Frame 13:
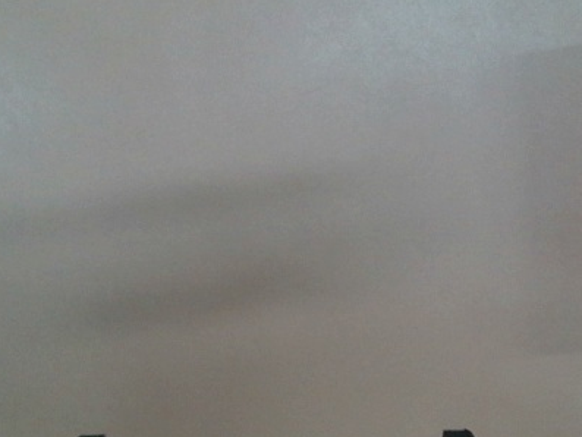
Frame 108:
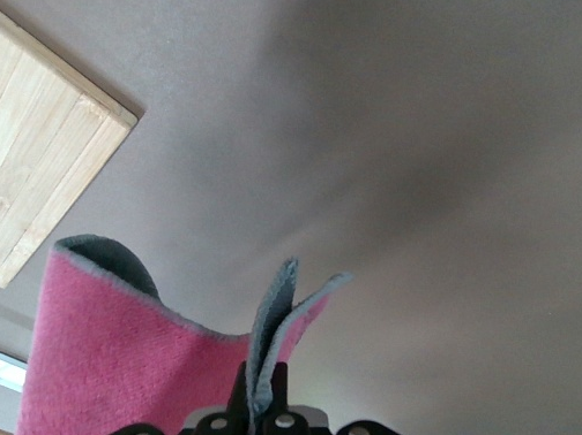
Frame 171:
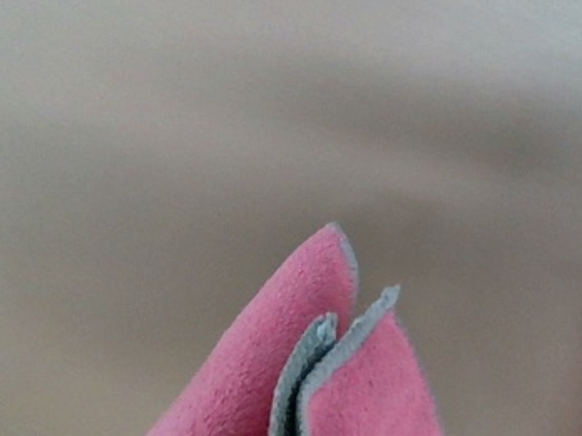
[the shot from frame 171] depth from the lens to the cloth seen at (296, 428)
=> 16.4 cm.
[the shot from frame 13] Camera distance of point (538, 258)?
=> 60.9 cm.
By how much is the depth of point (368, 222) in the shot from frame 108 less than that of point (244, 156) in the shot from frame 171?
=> 6.4 cm.
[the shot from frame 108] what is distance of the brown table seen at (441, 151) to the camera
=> 32.6 cm.
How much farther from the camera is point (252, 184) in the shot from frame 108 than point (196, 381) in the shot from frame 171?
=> 17.3 cm.
